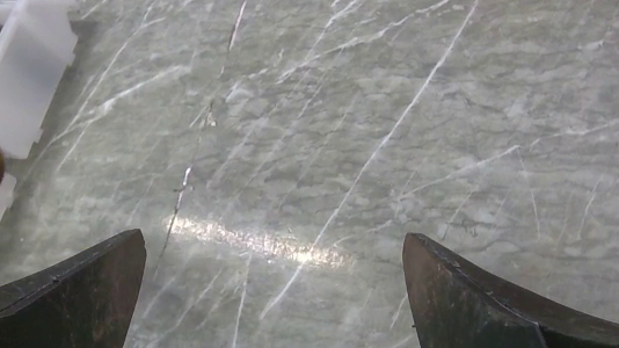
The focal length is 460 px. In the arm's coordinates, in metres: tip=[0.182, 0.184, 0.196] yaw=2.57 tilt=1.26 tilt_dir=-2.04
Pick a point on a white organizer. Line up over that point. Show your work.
White organizer: pixel (1, 109)
Where the gripper would land: (360, 309)
Gap right in the picture ~ -0.307 m
Gap up in the picture ~ 0.177 m
Picture right, in the arm's axes = (cos(yaw), sin(yaw)) = (cos(2.57), sin(2.57)) = (-0.841, 0.541)
Picture up, in the arm's axes = (-sin(yaw), cos(yaw)) = (-0.541, -0.841)
Move = gap right * picture right + gap up * picture up = -0.307 * (-0.841, 0.541) + 0.177 * (-0.541, -0.841) = (0.162, -0.315) m
Goal = tip + move = (0.182, 0.184) + (0.162, -0.315) = (0.344, -0.131) m
Length of the move = sqrt(0.162**2 + (-0.315)**2) = 0.354 m
Lined up before moving (within 0.02 m)? 0.354 >= 0.02, so no
